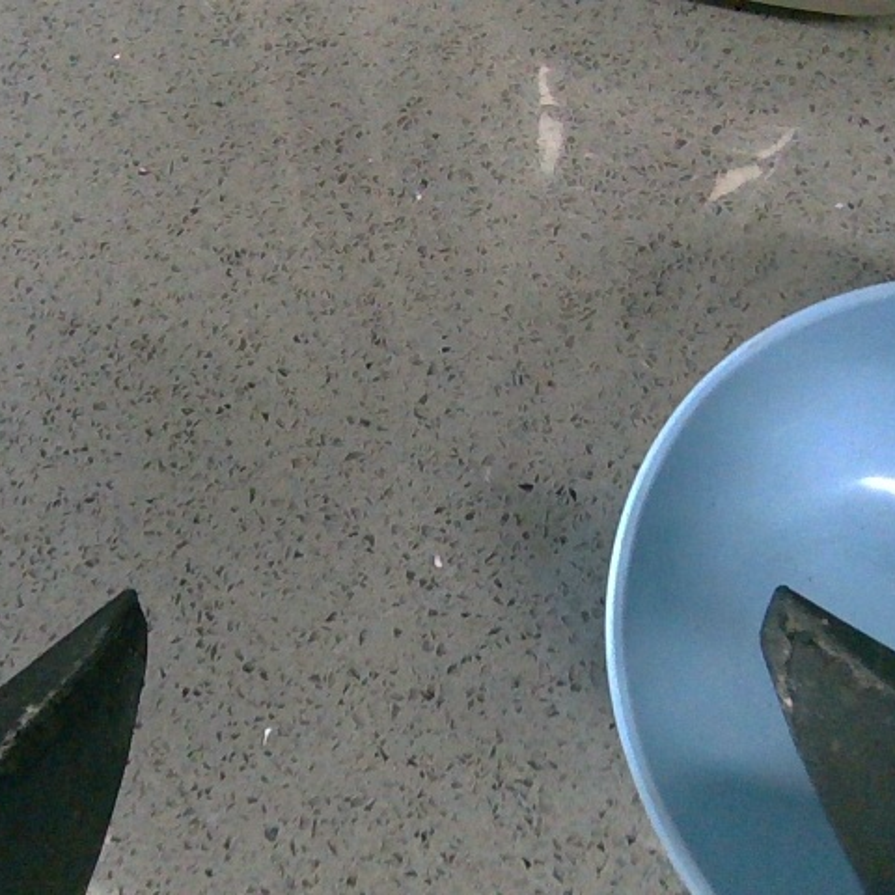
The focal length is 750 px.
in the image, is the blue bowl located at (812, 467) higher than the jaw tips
yes
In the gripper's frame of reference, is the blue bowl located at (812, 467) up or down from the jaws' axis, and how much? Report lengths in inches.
down 0.8
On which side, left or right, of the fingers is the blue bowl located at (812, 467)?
right
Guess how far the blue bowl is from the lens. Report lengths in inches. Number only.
6.9
